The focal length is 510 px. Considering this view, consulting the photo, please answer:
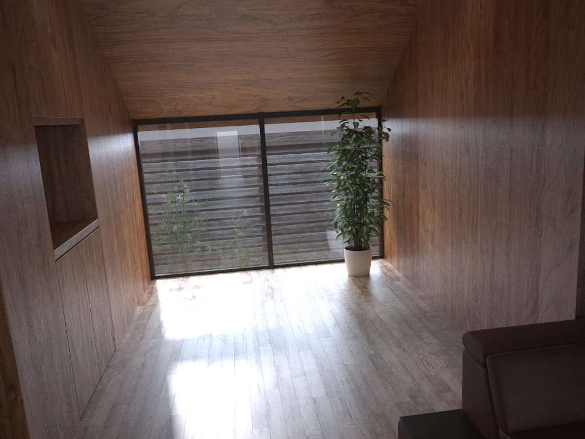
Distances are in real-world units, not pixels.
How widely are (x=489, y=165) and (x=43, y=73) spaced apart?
2.46 meters

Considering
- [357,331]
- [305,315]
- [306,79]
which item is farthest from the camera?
[306,79]

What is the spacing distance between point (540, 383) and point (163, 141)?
391 cm

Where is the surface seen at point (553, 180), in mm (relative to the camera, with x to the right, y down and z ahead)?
(1184, -194, 2370)

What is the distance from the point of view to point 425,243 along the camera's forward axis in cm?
407

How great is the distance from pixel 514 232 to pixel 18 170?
8.02ft

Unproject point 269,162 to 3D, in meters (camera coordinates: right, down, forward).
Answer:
(-0.30, -0.59, 4.99)

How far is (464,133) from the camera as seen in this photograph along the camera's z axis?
3.24 metres

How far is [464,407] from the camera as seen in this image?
2.21m

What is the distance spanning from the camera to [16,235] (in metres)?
2.07

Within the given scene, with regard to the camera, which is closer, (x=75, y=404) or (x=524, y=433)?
(x=524, y=433)

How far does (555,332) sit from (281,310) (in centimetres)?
229

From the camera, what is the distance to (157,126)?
4778mm

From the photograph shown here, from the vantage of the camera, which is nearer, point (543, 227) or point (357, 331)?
point (543, 227)

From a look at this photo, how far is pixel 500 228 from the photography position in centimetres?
289

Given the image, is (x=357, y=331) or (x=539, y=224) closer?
(x=539, y=224)

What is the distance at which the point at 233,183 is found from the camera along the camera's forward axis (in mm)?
4977

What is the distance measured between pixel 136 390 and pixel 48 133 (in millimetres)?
1662

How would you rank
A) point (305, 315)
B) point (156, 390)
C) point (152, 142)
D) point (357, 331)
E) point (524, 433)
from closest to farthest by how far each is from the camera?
1. point (524, 433)
2. point (156, 390)
3. point (357, 331)
4. point (305, 315)
5. point (152, 142)

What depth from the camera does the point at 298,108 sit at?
488 cm

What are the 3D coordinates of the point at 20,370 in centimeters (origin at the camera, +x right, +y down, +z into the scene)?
(-111, 59, 201)

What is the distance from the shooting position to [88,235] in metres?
3.09

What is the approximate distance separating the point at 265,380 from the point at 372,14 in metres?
2.71
